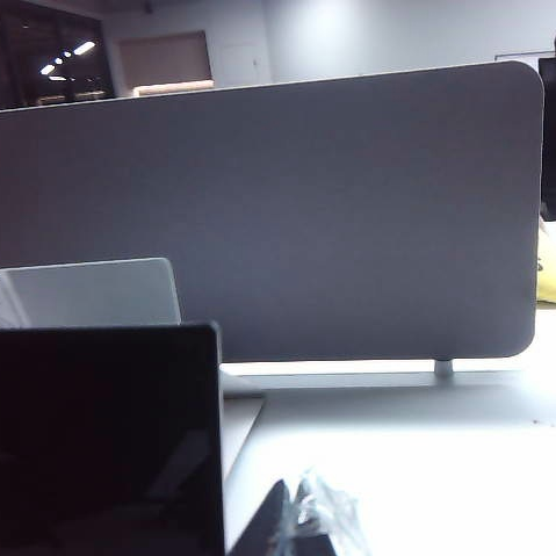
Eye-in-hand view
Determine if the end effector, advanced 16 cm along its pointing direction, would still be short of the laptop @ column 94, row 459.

no

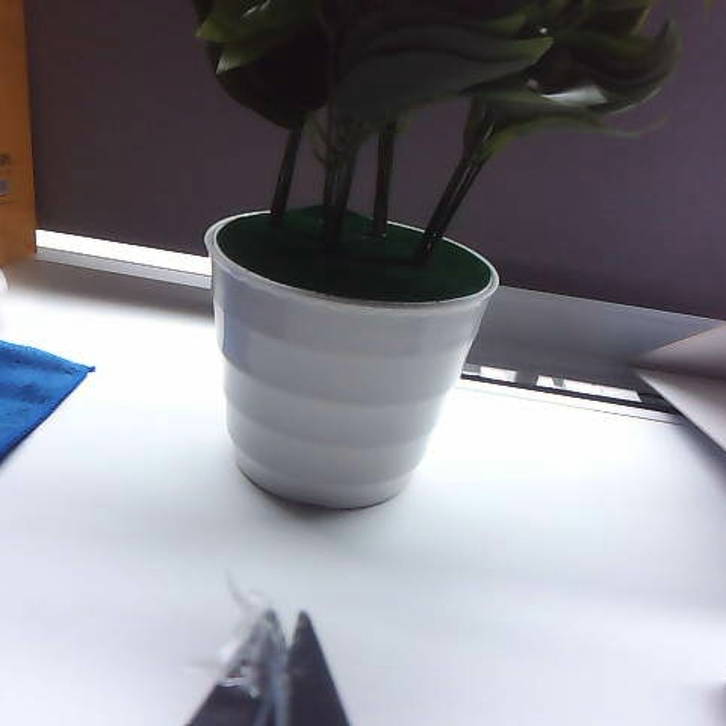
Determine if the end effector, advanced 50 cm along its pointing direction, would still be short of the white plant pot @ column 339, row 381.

no

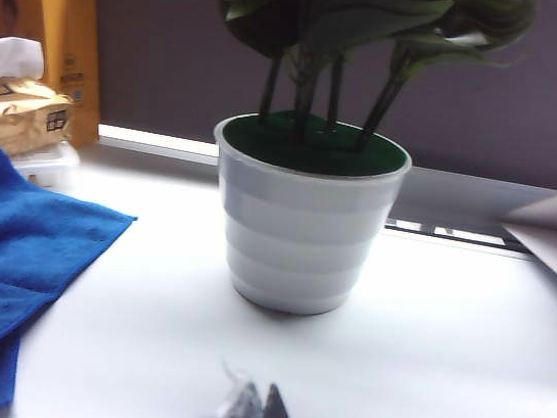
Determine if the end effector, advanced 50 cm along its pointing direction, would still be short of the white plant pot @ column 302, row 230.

no

